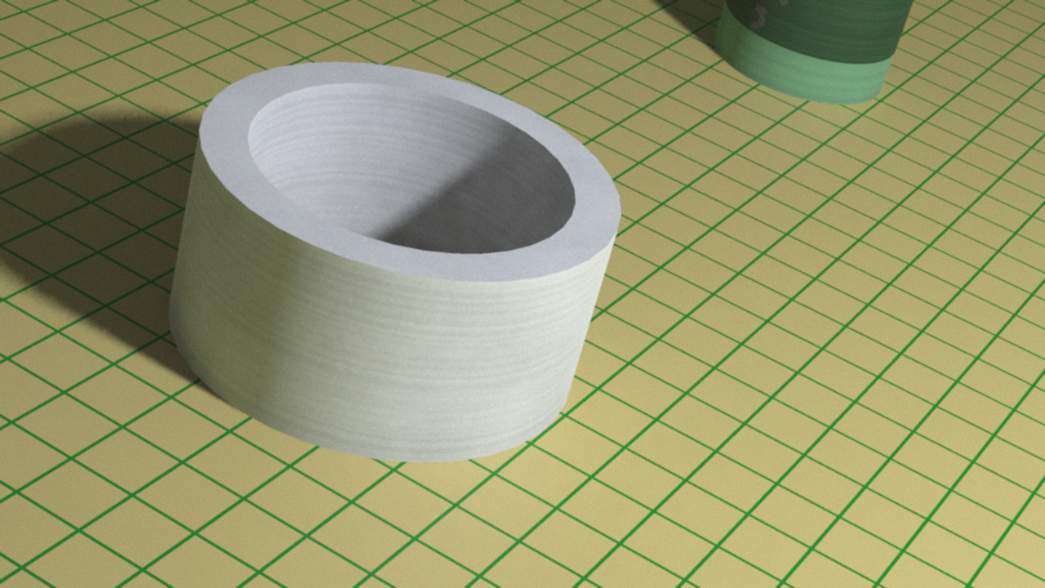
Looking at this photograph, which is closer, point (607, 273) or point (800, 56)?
point (607, 273)

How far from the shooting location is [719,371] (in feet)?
1.704

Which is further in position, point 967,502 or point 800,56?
point 800,56

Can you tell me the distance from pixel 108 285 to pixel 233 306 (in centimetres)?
5.2

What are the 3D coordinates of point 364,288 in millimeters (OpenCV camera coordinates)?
(-33, -1, 432)

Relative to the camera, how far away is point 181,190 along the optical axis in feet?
1.747

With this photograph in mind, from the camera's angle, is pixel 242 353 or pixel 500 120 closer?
pixel 242 353

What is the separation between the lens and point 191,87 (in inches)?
22.88

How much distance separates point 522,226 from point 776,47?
193mm

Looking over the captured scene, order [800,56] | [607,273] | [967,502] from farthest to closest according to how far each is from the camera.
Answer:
[800,56], [607,273], [967,502]

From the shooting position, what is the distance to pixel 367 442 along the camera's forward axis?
0.452 meters

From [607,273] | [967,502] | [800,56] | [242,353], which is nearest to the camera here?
[242,353]

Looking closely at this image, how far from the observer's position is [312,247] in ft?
1.414

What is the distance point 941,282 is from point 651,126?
0.102m

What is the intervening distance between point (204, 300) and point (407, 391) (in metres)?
0.051

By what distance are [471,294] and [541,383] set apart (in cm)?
3.9

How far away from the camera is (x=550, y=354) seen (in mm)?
461

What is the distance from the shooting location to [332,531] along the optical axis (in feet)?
1.411

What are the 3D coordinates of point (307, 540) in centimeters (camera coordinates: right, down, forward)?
(-4.4, 5.1, 42.6)

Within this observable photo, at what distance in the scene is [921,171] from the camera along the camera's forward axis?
648mm

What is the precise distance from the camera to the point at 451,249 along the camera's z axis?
523mm

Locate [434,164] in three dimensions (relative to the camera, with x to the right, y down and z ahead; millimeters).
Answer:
(-22, -32, 513)
